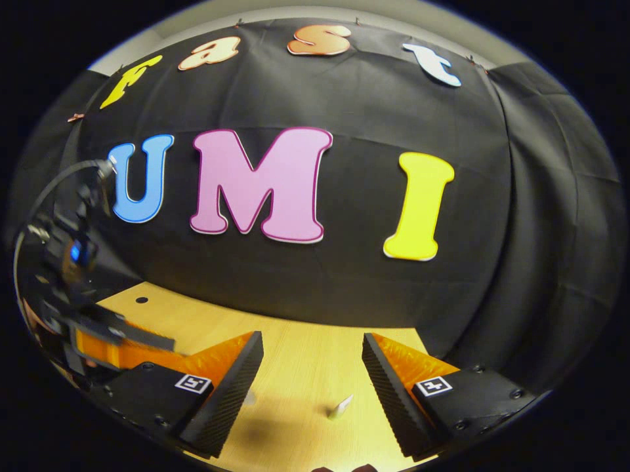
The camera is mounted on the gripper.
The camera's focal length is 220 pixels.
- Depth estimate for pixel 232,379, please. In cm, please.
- Roughly 7.2 cm
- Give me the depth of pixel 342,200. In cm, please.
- Roughly 48.1 cm
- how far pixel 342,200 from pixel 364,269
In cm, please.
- Roughly 21.0 cm
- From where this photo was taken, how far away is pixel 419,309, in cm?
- Roughly 56.9 cm
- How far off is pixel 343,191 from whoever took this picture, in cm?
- Roughly 47.4 cm
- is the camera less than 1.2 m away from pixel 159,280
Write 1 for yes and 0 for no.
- 1
